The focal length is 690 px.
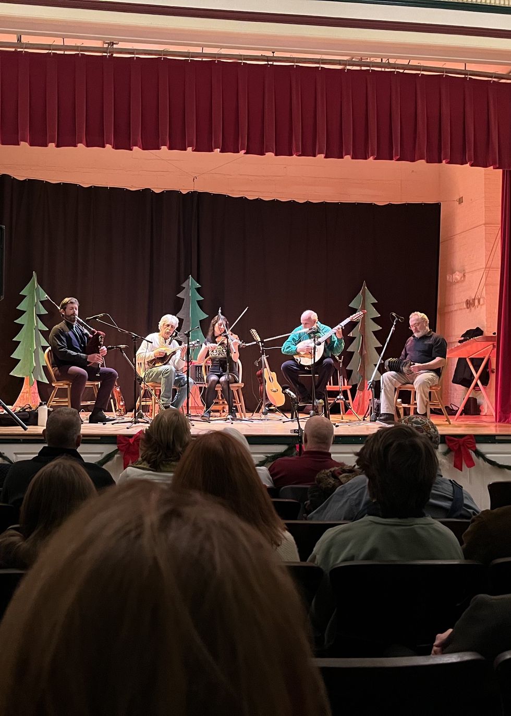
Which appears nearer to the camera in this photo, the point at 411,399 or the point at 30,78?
the point at 30,78

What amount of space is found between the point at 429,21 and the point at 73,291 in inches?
222

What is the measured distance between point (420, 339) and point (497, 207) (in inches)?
108

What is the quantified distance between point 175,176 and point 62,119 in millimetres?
4013

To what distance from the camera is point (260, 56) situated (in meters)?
6.14

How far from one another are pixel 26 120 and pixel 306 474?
13.3 ft

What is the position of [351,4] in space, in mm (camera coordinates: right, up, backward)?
(794, 2925, -5750)

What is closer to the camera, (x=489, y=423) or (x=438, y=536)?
(x=438, y=536)

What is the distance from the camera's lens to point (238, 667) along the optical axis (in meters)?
0.39

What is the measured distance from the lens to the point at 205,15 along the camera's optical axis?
562cm

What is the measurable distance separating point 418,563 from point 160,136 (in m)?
5.13

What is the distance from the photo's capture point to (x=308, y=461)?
3623 mm

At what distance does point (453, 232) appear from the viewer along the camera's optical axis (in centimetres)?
982

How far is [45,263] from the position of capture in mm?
9250

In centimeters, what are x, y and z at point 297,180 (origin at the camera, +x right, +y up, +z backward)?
(63, 261, -1021)

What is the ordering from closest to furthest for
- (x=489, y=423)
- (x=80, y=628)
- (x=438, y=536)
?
(x=80, y=628) → (x=438, y=536) → (x=489, y=423)

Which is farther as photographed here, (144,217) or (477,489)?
(144,217)

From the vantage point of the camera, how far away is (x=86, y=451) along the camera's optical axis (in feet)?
17.6

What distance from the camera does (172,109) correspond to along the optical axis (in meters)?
6.03

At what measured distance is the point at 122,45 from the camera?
738cm

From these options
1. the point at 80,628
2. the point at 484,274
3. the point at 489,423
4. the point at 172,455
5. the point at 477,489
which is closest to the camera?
the point at 80,628

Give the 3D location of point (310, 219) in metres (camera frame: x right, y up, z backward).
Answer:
(0.80, 2.00, -10.02)

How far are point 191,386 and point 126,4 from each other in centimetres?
420
